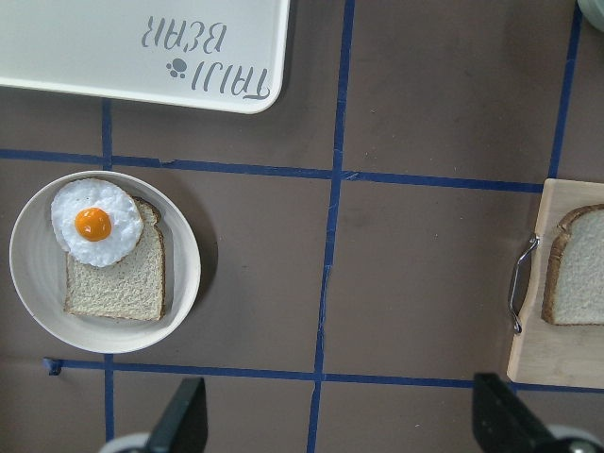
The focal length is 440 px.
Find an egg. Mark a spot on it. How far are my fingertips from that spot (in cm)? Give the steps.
Where the fingertips would meet: at (337, 387), depth: about 16.0 cm
Egg: at (97, 222), depth: about 44.1 cm
Forward = object depth - fingertip depth = 44.1 - 16.0 = 28.1 cm
Right of the fingertips: about -22.3 cm
Down from the fingertips: about -6.1 cm
Distance = sqrt(forward^2 + right^2 + down^2) = sqrt(28.1^2 + (-22.3)^2 + (-6.1)^2) = 36.4 cm
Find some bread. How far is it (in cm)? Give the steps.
Pixel: (573, 296)
Edges: (572, 210), (572, 324)
Apparent span = 324 - 210 = 114 px
Actual span: about 12.8 cm
Depth = focal length * actual span / apparent span = 440 * 12.8 / 114 = 49.4 cm
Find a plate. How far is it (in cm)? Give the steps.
Pixel: (39, 271)
Edges: (9, 262), (200, 262)
Apparent span = 200 - 9 = 191 px
Actual span: about 19.9 cm
Depth = focal length * actual span / apparent span = 440 * 19.9 / 191 = 45.8 cm
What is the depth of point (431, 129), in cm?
46.6
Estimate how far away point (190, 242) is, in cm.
45.8
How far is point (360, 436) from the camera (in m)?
0.535
